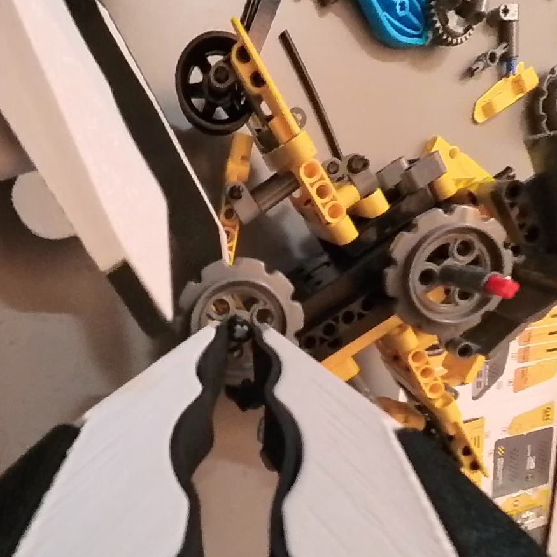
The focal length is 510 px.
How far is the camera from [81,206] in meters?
0.096

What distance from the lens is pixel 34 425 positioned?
8.30 inches

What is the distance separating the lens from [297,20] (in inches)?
10.12

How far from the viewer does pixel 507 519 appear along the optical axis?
7.4 cm

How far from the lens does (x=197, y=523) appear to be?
0.231ft

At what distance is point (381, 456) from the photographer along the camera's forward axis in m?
0.085
